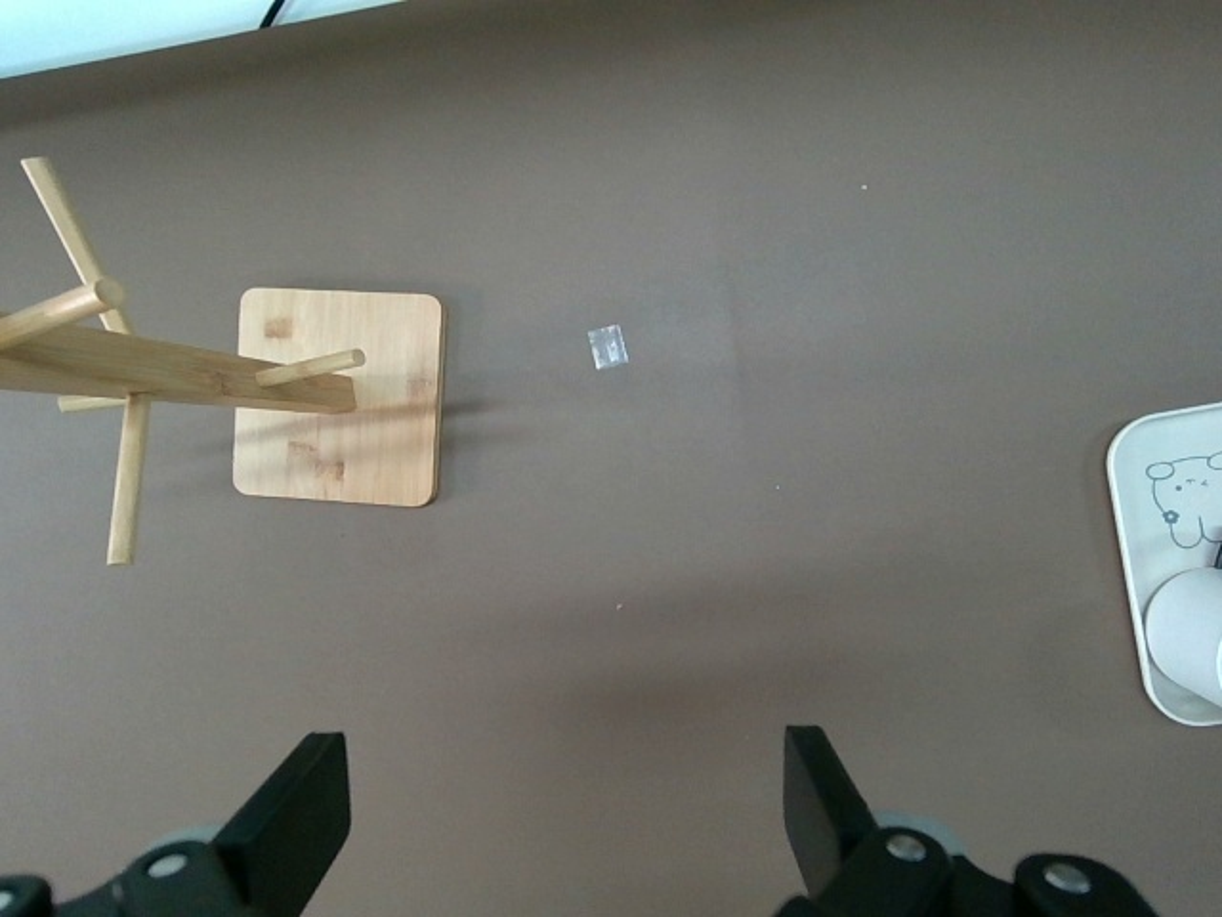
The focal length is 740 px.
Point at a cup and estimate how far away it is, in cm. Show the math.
Position in the image: (1188, 640)
Endpoints: (1182, 574), (1182, 688)
Size in the image = 688 - 574 = 114 px
Physical size: about 7.7 cm
Distance from the camera = focal length * physical size / size in the image = 740 * 7.7 / 114 = 50.0 cm
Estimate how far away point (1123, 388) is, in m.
0.515
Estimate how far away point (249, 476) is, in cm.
57.5
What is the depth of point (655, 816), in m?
0.557
